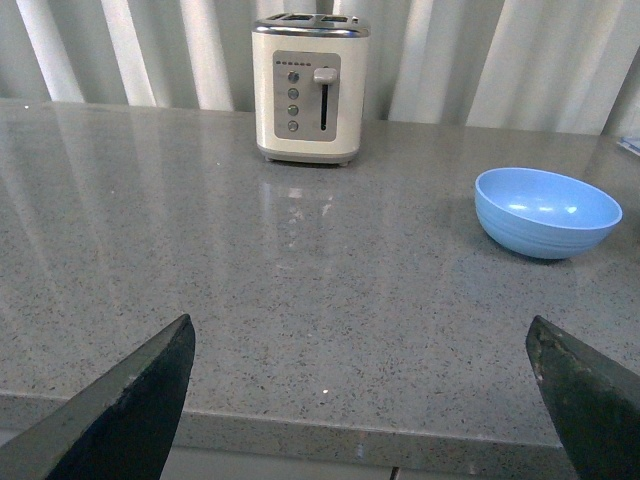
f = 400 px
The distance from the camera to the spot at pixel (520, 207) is 45.6 centimeters.
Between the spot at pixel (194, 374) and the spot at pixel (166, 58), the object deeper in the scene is the spot at pixel (166, 58).
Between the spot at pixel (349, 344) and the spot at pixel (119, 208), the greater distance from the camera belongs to the spot at pixel (119, 208).
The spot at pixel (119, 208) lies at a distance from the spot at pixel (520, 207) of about 46.3 centimeters.
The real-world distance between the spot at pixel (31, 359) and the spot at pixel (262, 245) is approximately 20.8 centimeters.
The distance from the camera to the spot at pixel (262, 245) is 40.4 centimeters.
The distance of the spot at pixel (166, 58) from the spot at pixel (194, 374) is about 75.4 centimeters.
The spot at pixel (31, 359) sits 27.2 centimeters from the camera.
